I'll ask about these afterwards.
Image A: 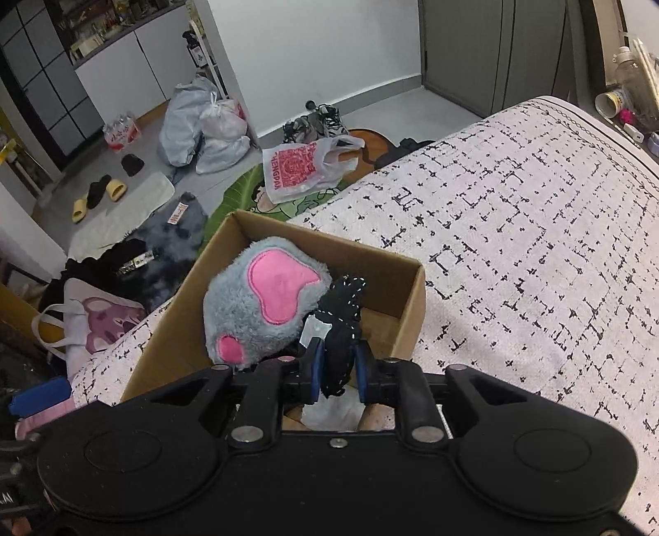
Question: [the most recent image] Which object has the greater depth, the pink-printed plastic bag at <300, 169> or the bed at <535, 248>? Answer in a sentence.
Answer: The more distant is the pink-printed plastic bag.

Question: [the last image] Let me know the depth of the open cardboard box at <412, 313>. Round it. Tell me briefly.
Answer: About 18 cm.

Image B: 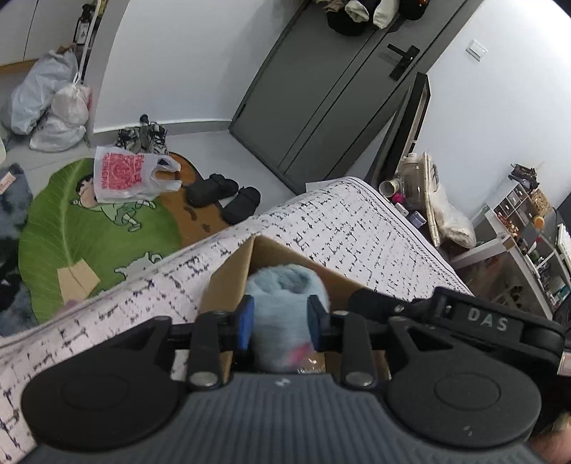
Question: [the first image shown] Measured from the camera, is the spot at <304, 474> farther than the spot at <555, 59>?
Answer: No

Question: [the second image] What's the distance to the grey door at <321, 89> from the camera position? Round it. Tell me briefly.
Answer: About 123 cm.

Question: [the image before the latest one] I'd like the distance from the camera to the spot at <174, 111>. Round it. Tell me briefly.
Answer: 110 cm, roughly.

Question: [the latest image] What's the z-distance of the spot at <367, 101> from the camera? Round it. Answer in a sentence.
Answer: Its depth is about 114 cm.

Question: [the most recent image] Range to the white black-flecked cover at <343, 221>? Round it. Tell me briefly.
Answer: About 53 cm.

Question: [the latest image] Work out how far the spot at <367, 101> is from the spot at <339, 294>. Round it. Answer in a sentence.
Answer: I get 118 cm.

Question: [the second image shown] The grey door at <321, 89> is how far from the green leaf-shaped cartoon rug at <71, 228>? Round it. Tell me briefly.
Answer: Close to 129 cm.

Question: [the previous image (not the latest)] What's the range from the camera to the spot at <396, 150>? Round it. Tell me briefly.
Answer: 101 cm.

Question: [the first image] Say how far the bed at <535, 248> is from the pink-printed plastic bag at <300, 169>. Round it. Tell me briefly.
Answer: About 88 cm apart.

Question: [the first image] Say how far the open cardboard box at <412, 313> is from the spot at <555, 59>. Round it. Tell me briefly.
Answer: Approximately 118 cm.

